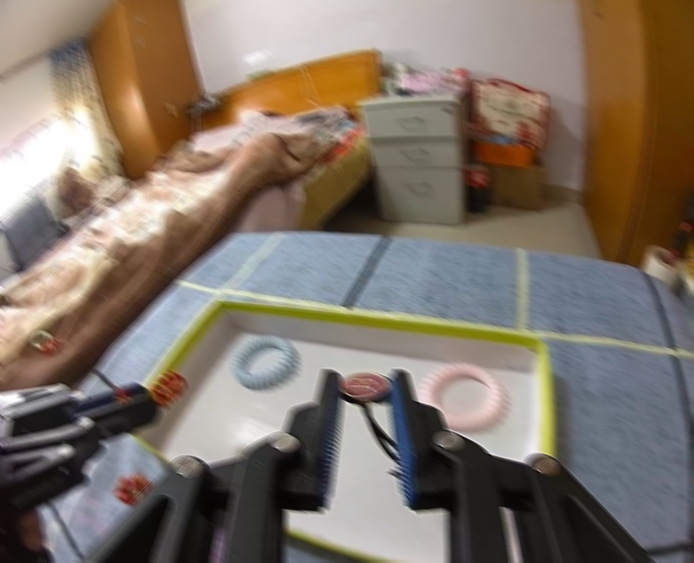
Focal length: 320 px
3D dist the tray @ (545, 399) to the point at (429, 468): 5 inches.
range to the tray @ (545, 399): 6 inches.
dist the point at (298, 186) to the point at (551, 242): 40 inches.
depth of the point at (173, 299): 14 inches.
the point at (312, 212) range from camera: 41 inches.
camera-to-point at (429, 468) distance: 3 inches.
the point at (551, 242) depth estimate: 44 inches.
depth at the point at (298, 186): 38 inches.
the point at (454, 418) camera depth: 7 inches.
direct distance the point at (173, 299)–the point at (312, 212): 29 inches.
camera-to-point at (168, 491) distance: 2 inches.
